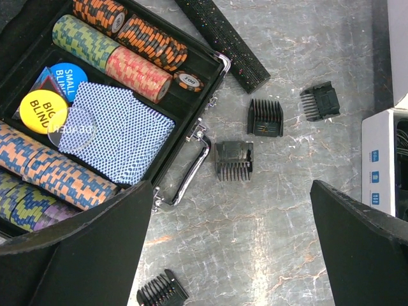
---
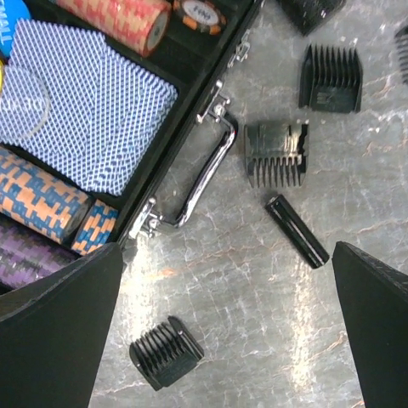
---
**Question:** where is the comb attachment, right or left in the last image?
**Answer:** right

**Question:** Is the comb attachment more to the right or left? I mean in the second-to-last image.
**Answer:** right

